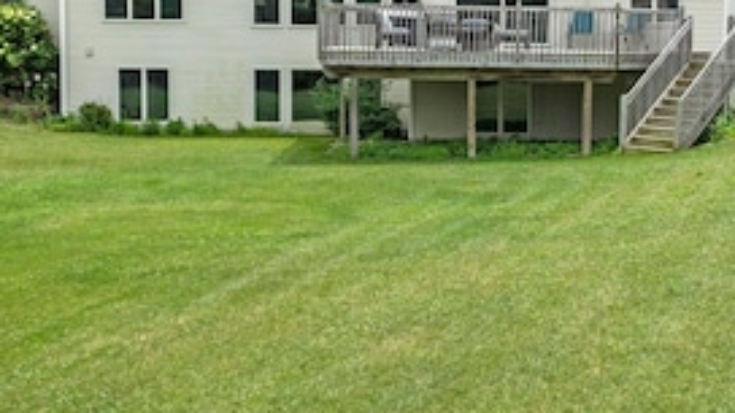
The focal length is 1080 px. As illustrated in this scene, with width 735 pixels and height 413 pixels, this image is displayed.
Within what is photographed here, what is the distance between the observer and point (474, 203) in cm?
1263

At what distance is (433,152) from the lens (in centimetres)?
1938

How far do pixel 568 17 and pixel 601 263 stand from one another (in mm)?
11336

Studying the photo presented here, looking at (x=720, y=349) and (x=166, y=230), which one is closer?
(x=720, y=349)

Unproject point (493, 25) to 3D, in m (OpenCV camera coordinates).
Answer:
(2.21, -3.18, 18.67)

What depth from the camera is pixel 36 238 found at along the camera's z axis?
11465mm

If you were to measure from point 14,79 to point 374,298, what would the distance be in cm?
1919

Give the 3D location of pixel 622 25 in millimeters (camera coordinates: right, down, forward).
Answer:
(4529, -3206, 18653)

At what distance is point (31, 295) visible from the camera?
921 centimetres

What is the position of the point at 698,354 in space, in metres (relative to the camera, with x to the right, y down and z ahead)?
(2.00, 0.90, 6.42)

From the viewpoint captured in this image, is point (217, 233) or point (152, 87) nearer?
point (217, 233)

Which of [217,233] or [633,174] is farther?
[633,174]

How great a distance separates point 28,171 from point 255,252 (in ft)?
25.8

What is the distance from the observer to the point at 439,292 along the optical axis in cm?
840

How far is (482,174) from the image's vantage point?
50.0 ft

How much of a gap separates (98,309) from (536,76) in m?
11.7

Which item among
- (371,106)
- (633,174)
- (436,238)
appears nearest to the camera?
(436,238)

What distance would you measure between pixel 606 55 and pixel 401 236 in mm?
8660

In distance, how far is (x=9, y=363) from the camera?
7.44 meters

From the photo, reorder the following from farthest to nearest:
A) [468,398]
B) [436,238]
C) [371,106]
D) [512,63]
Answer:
1. [371,106]
2. [512,63]
3. [436,238]
4. [468,398]

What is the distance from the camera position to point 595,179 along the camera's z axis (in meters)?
13.8

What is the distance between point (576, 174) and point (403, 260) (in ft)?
18.2

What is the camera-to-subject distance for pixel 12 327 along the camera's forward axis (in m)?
8.28
